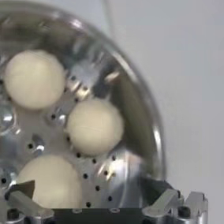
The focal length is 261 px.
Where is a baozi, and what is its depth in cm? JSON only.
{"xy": [35, 79], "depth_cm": 31.0}
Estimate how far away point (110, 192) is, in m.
0.347
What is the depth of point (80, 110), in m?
0.333
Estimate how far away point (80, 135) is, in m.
0.328
